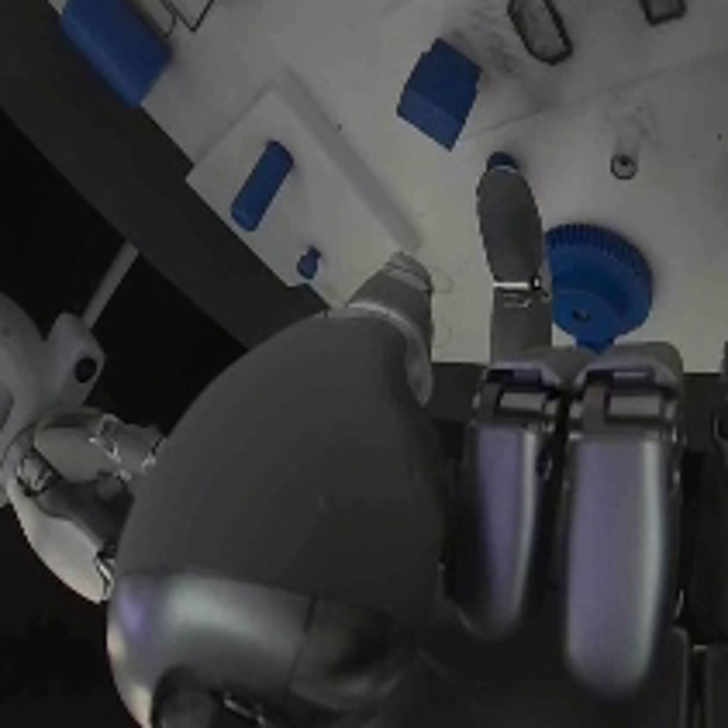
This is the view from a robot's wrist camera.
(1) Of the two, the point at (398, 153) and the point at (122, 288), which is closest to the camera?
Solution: point at (398, 153)
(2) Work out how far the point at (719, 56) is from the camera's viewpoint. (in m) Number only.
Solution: 0.101
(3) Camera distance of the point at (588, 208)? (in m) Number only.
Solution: 0.180
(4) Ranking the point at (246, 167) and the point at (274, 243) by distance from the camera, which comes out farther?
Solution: point at (274, 243)
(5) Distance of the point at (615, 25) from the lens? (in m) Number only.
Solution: 0.107
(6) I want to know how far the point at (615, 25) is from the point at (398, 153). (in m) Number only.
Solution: 0.122
